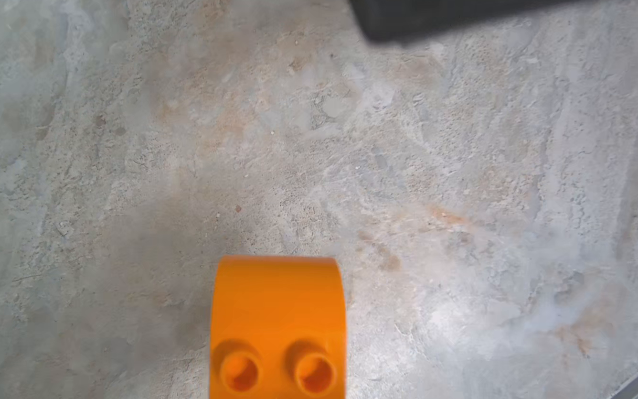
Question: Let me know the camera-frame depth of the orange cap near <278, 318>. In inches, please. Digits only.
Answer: 2.7

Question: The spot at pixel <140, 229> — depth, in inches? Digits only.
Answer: 6.7

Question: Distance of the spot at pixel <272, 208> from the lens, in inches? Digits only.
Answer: 7.1

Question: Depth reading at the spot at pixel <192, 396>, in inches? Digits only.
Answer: 6.3

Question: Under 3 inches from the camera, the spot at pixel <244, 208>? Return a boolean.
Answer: false

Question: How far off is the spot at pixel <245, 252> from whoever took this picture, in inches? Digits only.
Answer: 6.9

